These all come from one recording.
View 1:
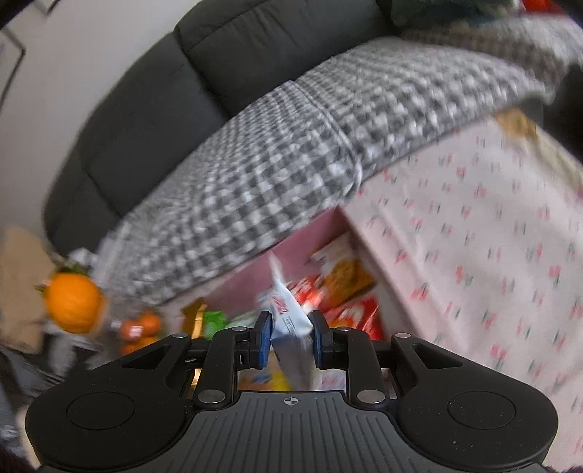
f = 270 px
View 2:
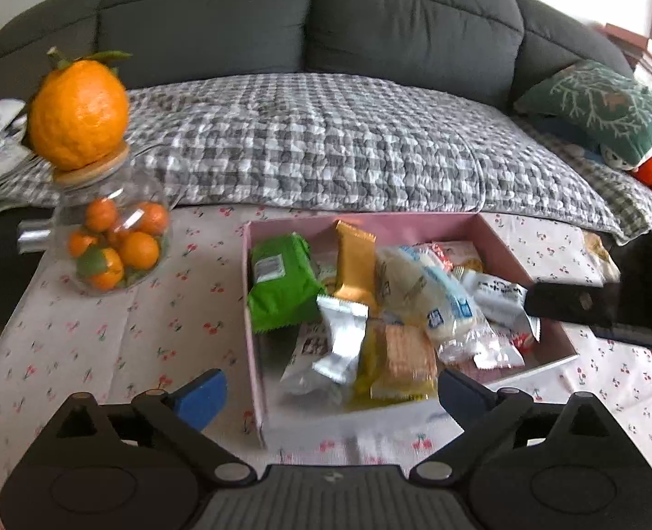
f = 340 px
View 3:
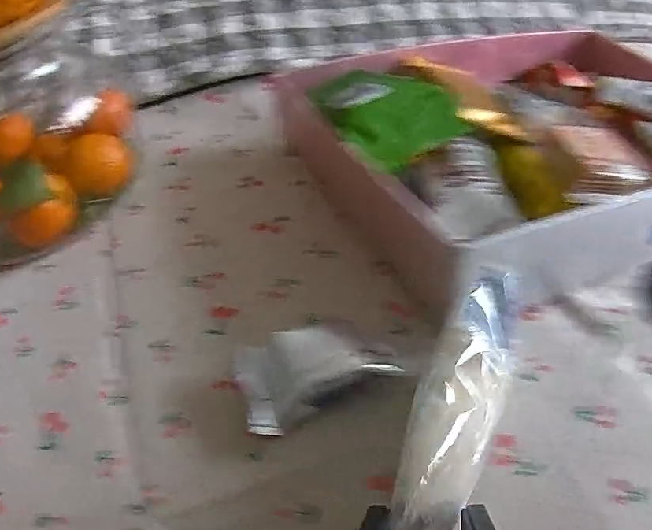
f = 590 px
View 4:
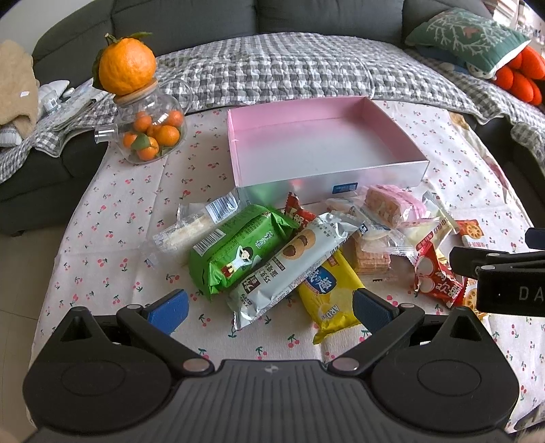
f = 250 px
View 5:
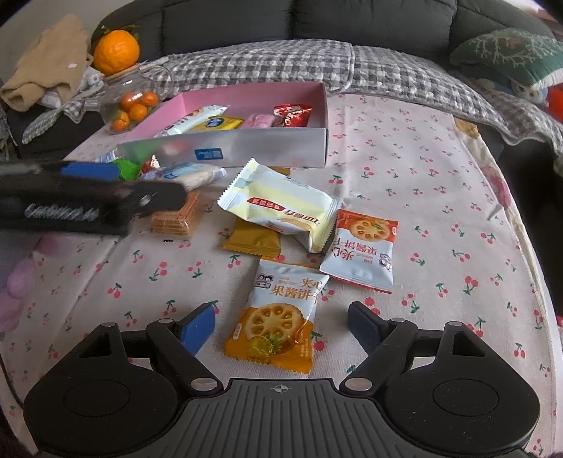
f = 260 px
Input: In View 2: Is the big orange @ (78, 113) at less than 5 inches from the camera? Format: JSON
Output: {"value": false}
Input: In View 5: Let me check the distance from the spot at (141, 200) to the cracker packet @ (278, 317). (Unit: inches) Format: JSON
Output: {"value_in": 3.9}
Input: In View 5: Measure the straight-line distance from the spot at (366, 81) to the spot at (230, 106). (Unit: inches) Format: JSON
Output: {"value_in": 9.7}
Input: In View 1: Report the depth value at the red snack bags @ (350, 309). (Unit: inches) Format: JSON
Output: {"value_in": 8.0}
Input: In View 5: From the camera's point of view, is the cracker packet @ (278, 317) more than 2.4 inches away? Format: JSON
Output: {"value": true}
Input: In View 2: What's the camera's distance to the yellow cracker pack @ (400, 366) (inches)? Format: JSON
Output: {"value_in": 8.0}
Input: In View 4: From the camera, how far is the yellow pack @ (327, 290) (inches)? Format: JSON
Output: {"value_in": 8.3}
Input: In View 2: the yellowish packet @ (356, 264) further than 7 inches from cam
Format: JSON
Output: {"value": true}
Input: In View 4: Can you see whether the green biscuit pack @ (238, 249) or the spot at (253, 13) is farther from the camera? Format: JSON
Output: {"value": "spot at (253, 13)"}
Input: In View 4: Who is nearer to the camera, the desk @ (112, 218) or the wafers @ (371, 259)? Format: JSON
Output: {"value": "wafers"}
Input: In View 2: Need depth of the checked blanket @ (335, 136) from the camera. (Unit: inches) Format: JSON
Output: {"value_in": 15.9}
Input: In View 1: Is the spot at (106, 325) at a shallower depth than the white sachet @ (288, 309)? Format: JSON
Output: {"value": false}
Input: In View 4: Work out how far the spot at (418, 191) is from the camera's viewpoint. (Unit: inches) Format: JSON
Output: {"value_in": 11.9}
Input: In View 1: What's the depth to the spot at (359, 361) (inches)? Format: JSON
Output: {"value_in": 2.9}
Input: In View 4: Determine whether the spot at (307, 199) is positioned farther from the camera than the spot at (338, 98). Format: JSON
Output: {"value": false}
